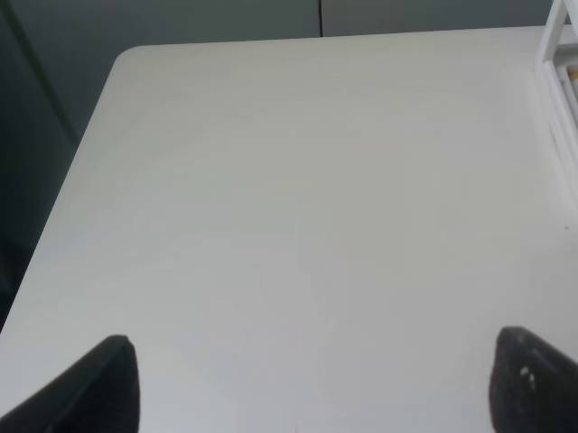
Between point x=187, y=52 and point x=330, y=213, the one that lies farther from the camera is point x=187, y=52.
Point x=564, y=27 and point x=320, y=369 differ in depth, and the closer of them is point x=320, y=369.
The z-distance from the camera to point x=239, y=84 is 62.5 cm.
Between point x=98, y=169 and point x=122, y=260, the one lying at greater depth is point x=98, y=169.
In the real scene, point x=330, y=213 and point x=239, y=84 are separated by 22.0 cm, point to point.
